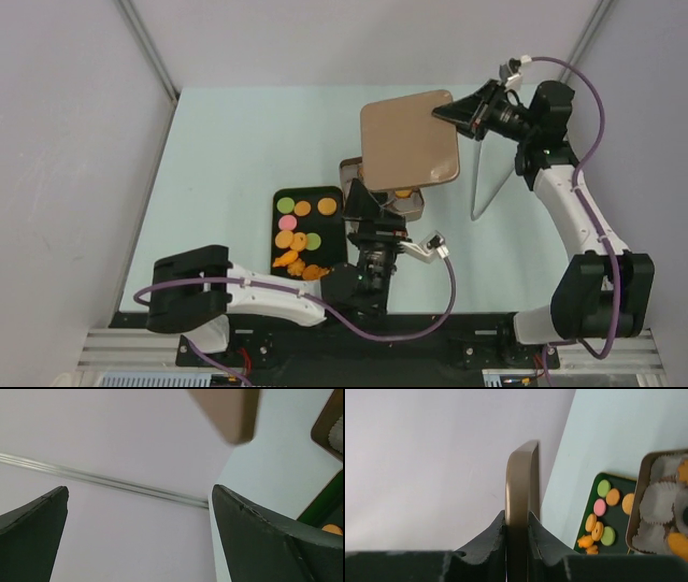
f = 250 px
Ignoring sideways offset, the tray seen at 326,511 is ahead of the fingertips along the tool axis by 96 mm.
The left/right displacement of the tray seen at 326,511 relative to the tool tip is 286 mm to the right.
